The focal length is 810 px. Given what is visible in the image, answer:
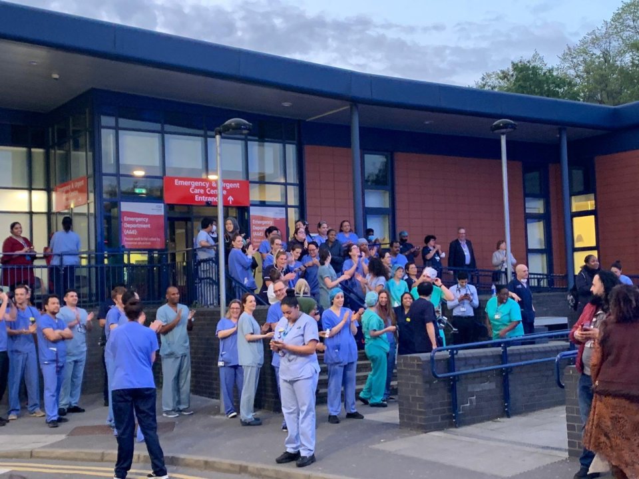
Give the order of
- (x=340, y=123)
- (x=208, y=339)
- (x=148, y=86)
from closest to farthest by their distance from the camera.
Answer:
(x=208, y=339), (x=148, y=86), (x=340, y=123)

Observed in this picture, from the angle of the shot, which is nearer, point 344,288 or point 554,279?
point 344,288

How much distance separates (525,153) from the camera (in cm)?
2577

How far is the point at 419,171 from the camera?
77.7 feet

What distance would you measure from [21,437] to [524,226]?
58.0ft

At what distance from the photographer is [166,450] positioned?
10.4m

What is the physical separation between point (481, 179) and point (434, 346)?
1379cm

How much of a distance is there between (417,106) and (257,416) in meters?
10.4

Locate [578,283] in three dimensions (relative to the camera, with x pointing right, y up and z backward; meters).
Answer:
(4.75, -0.81, -14.92)

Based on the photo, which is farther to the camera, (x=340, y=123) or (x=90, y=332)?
(x=340, y=123)

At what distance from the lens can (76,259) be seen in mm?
16500

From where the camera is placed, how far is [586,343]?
296 inches

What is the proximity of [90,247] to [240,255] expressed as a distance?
5.01 metres

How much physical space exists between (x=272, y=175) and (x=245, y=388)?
9724 millimetres

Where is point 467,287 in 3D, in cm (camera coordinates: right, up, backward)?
(289, -94, -1581)

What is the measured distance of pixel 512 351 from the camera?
39.4ft

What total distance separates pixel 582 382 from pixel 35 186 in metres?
15.5

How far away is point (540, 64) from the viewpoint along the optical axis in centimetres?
5591

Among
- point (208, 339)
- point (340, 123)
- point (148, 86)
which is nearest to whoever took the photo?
point (208, 339)

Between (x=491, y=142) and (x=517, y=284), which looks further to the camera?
(x=491, y=142)

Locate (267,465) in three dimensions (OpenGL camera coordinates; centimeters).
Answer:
(-59, -255, -915)

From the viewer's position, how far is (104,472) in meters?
9.48

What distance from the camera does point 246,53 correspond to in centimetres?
1745
